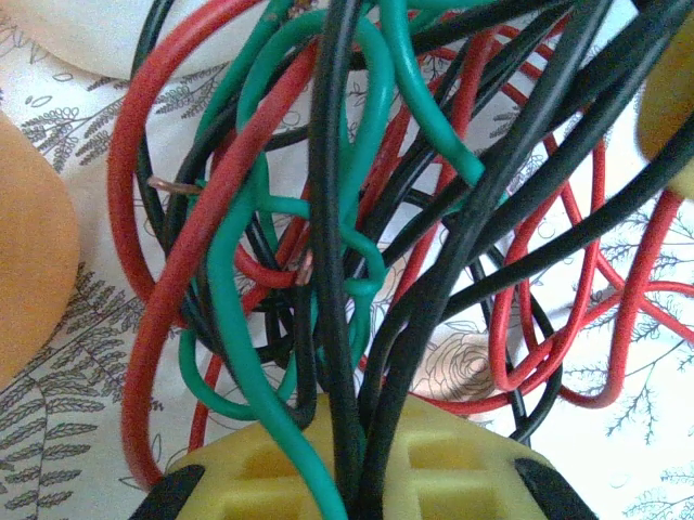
point (616,239) range from camera - 0.14 meters.
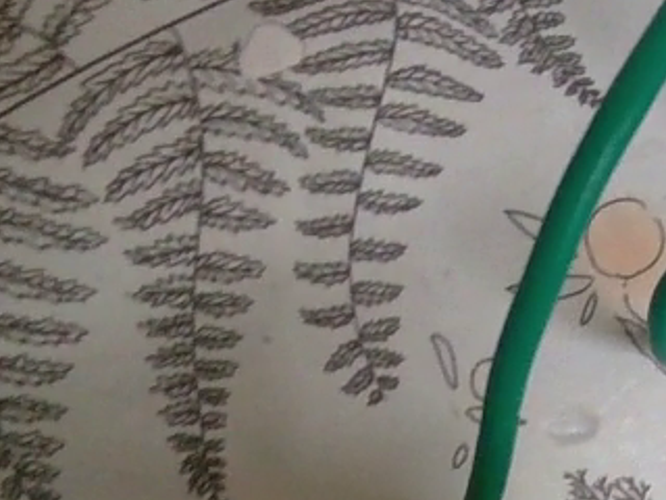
point (396,367) range from camera - 0.10 meters.
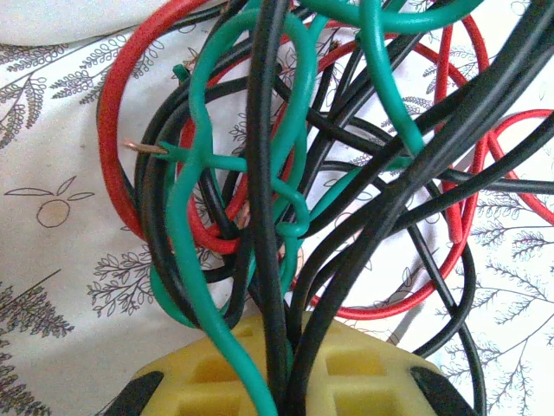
point (389,360) range from camera - 0.07 meters.
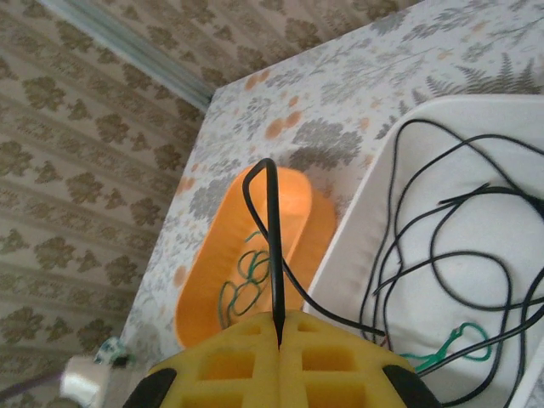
point (199,207) range from camera - 0.63 meters.
